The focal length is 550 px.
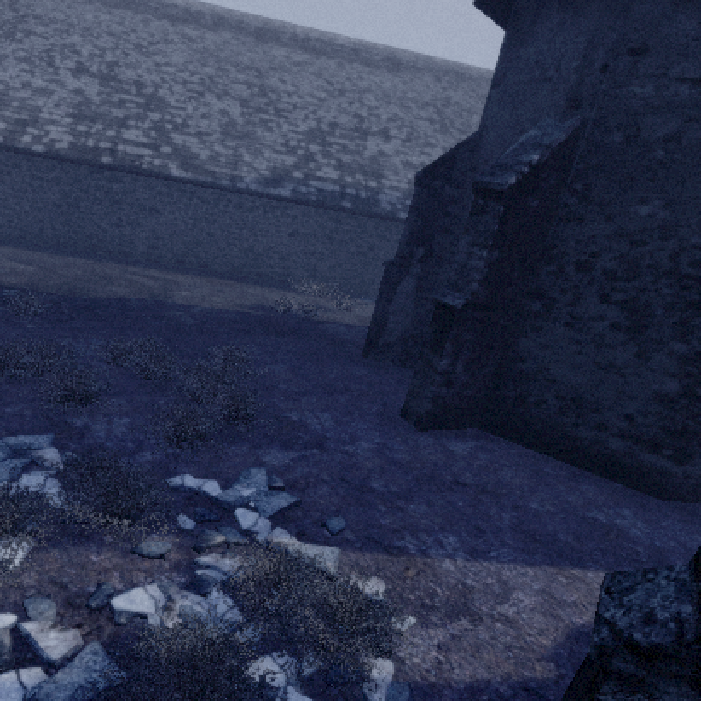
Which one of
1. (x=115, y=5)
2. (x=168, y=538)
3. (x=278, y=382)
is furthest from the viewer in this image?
(x=115, y=5)

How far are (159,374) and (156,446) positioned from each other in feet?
6.11

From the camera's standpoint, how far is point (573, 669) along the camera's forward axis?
506cm

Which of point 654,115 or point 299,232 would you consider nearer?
point 654,115

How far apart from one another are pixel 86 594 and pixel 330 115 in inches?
788

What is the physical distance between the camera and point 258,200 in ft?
60.8

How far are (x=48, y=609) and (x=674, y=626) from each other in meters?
4.32

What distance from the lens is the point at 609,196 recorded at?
8795mm

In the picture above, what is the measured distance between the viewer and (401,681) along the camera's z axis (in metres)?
4.42

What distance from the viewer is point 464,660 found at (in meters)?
4.82

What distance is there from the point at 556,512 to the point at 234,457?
456 centimetres

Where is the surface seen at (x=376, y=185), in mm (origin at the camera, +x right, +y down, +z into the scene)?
(762, -5773, 20005)

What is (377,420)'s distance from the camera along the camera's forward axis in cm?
957

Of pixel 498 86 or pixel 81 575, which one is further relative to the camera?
pixel 498 86

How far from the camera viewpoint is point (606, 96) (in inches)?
340

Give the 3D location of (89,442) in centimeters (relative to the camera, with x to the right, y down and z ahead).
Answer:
(-343, 121, 671)

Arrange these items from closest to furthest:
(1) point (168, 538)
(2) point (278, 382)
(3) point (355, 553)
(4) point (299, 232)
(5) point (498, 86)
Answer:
(1) point (168, 538), (3) point (355, 553), (2) point (278, 382), (5) point (498, 86), (4) point (299, 232)

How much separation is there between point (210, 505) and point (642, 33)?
8566 mm

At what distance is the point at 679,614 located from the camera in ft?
7.39

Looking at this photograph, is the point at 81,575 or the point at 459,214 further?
the point at 459,214

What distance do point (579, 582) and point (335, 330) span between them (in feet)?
31.2

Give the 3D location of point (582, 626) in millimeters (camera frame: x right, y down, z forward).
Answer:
(2324, 2827, 5669)

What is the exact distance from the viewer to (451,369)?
938 centimetres
